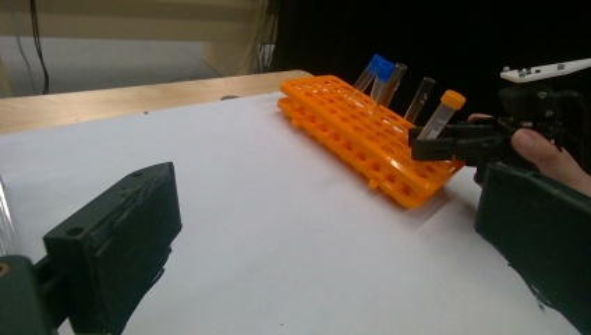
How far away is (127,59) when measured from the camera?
1923 mm

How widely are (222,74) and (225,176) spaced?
1.926m

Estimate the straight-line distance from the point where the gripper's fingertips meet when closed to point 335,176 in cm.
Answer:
25.7

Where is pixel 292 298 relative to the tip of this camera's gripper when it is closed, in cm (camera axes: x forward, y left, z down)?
(11.6, 1.2, 9.6)

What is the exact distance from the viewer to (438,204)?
38.0 cm

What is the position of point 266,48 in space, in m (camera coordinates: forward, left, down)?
(1.825, 0.171, -0.720)

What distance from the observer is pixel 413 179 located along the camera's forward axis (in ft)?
1.055

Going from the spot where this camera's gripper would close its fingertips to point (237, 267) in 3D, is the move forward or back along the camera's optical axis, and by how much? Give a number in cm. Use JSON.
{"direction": "forward", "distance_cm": 12.4}

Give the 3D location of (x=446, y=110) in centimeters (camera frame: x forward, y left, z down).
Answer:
(30.9, -15.5, -5.8)

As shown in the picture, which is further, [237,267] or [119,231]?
[237,267]

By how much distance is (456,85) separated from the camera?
979 millimetres

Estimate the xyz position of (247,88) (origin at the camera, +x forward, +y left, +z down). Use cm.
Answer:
(53.1, 8.4, -13.8)

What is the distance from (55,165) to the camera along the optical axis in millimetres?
263

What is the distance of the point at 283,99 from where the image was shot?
0.438 meters

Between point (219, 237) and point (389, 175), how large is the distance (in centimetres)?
20.7

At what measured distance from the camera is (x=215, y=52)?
6.789ft

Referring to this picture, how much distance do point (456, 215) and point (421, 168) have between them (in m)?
0.088

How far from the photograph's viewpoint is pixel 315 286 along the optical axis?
0.790ft

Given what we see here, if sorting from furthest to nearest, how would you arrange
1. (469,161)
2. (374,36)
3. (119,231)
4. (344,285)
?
(374,36)
(469,161)
(344,285)
(119,231)

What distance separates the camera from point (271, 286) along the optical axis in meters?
0.230

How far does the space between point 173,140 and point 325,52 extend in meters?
1.229

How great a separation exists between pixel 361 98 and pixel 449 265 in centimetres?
25.8

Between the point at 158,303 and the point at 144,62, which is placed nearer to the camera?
the point at 158,303

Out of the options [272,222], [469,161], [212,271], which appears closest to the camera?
[212,271]

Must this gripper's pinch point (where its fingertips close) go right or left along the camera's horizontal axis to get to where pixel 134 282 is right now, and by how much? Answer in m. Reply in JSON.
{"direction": "left", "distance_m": 0.047}

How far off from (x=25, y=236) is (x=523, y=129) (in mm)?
433

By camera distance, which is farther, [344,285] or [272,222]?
[272,222]
